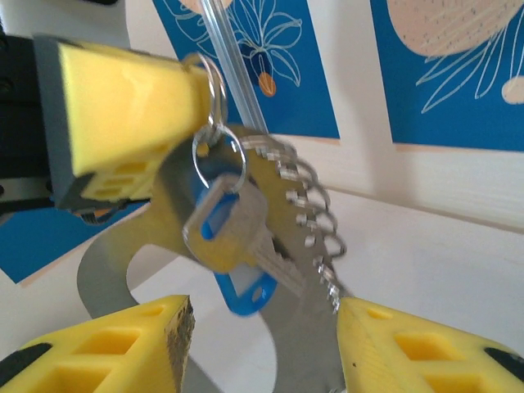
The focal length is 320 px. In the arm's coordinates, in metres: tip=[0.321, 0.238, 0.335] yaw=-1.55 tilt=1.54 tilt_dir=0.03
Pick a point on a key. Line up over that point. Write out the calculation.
Key: at (244, 239)
Where the gripper would land: (265, 311)
Gap right in the image: about 0.002 m
Gap up in the image: about 0.004 m
Image right, in the arm's axes = (cos(yaw), sin(yaw)) = (cos(-1.55), sin(-1.55)) = (0.021, -1.000)
Image up, in the arm's axes = (-sin(yaw), cos(yaw)) = (1.000, 0.021)
Move = gap right * image right + gap up * image up = 0.002 * (0.021, -1.000) + 0.004 * (1.000, 0.021) = (0.004, -0.002) m
Target = tip + move = (0.321, 0.238) + (0.004, -0.002) = (0.325, 0.236) m
Distance to move = sqrt(0.004^2 + (-0.002)^2) = 0.004 m
Already lined up (within 0.02 m)? 0.004 < 0.02, so yes
